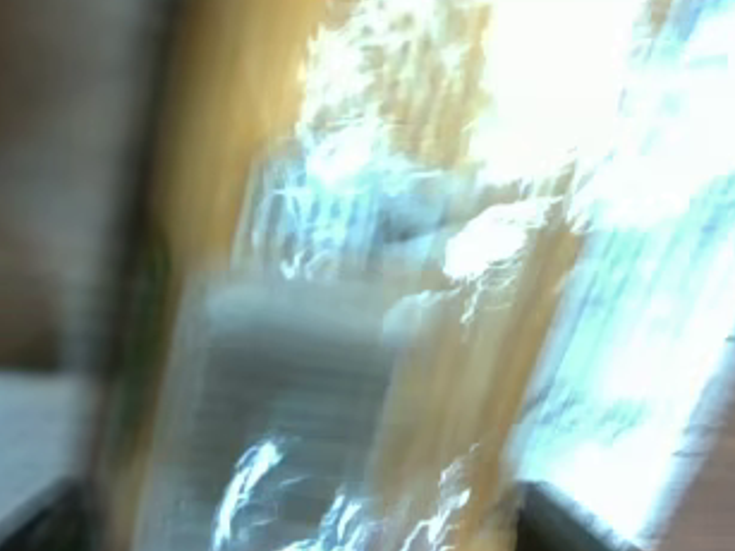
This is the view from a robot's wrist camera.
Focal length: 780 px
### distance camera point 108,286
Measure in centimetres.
10.5 centimetres, roughly.

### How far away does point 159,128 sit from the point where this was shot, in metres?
0.099 metres.

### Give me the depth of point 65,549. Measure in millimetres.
Around 82 millimetres.

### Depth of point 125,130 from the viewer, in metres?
It's about 0.097 metres away.

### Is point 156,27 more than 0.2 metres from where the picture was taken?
No

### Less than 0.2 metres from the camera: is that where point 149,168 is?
Yes

